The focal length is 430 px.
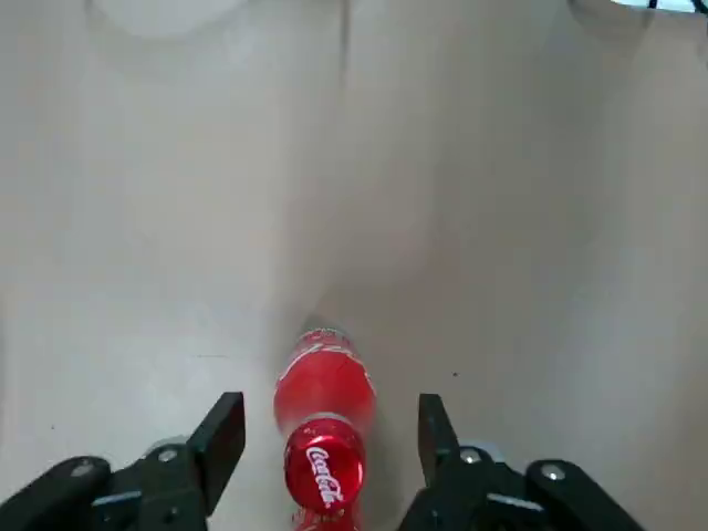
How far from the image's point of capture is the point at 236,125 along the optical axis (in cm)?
31.9

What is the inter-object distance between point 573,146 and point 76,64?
380 millimetres

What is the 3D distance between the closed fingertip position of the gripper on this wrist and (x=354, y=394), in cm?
2.9

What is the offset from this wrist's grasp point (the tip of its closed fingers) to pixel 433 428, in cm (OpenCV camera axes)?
(3.0, -0.7, -3.6)

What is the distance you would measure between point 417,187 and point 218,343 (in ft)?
0.625

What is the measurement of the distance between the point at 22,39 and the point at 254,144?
180 mm

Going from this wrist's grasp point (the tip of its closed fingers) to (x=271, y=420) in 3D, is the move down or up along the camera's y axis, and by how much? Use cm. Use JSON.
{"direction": "down", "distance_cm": 6.2}

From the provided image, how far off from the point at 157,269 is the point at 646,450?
16.07 inches

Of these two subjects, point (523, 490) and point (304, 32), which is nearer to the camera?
point (523, 490)

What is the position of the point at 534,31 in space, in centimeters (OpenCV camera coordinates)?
(14.0, -18.8, 33.3)

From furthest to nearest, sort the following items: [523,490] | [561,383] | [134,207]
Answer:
[561,383] → [134,207] → [523,490]

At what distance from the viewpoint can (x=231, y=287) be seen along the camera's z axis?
320 mm

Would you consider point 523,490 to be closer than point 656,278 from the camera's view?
Yes

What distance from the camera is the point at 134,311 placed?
31.5 centimetres

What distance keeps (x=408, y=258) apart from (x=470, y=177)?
0.259 feet

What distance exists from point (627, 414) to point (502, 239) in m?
0.174

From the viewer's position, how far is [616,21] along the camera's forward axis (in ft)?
1.106

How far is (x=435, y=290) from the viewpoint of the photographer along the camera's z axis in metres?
0.330

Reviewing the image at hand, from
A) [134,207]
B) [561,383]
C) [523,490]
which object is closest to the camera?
[523,490]

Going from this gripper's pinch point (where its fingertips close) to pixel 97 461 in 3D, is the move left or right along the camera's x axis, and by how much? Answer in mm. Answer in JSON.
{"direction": "left", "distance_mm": 55}

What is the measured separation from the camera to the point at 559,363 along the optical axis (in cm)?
33.7

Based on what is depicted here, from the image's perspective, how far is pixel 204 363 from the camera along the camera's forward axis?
0.319 metres

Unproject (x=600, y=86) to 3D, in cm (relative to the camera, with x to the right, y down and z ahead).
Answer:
(19.3, -14.7, 33.7)

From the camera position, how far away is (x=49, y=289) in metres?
0.311

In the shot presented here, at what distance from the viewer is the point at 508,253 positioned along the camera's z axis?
13.13 inches

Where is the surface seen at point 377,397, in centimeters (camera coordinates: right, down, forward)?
(1.7, 9.6, 32.7)
